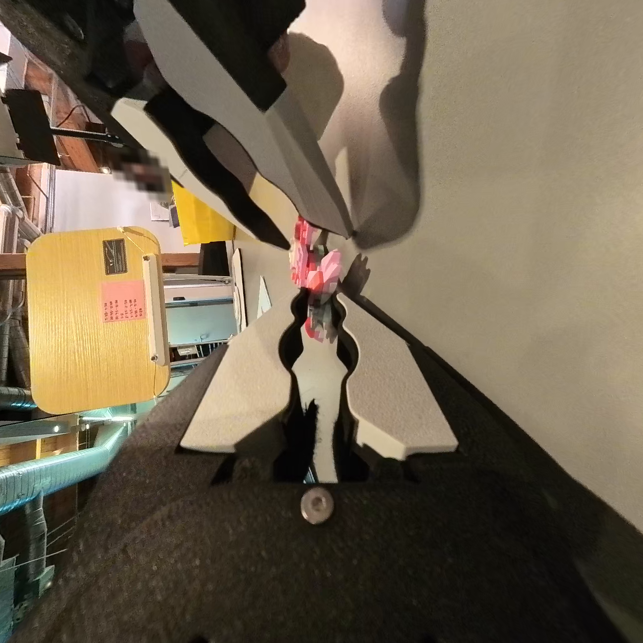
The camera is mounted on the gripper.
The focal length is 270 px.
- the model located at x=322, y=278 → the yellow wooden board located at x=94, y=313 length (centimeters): 57.3
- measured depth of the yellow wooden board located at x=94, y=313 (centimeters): 50.9
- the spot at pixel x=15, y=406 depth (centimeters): 251.0
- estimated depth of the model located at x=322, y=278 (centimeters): 12.8
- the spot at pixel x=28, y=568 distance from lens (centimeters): 291.5
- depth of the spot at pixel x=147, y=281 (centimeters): 50.3
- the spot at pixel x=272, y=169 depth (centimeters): 10.6
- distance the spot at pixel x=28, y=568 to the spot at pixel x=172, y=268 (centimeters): 359.8
